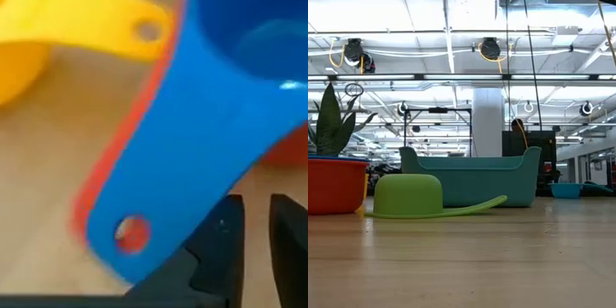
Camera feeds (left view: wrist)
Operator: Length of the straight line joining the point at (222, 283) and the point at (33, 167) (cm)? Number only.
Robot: 13.5
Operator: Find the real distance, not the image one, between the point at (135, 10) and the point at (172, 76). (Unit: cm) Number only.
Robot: 6.2
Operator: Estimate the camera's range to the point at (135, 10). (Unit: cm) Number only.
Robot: 16.4
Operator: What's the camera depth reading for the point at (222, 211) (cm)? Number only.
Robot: 9.2
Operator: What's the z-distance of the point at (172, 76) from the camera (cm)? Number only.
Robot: 11.5
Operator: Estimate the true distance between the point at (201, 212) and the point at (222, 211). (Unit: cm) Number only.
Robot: 1.3
